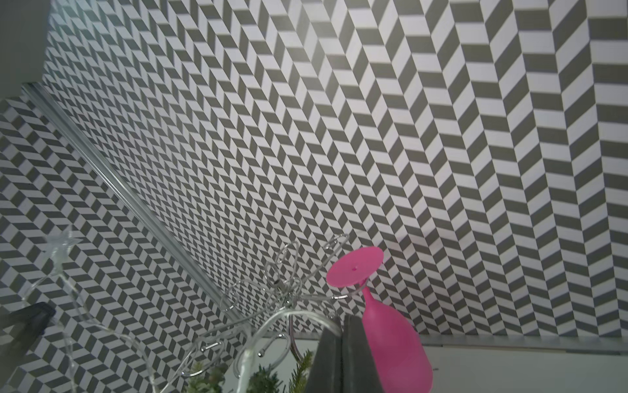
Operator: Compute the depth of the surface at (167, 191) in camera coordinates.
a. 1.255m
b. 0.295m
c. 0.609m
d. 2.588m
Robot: c.
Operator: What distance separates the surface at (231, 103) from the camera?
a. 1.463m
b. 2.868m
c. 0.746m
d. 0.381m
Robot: d.
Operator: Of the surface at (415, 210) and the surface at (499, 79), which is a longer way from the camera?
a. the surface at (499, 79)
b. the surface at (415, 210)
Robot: b.
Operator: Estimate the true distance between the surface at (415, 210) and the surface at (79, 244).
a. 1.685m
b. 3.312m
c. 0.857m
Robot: c.
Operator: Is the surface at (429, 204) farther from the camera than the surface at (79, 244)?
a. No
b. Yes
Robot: a.
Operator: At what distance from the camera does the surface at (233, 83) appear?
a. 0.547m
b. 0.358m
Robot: b.
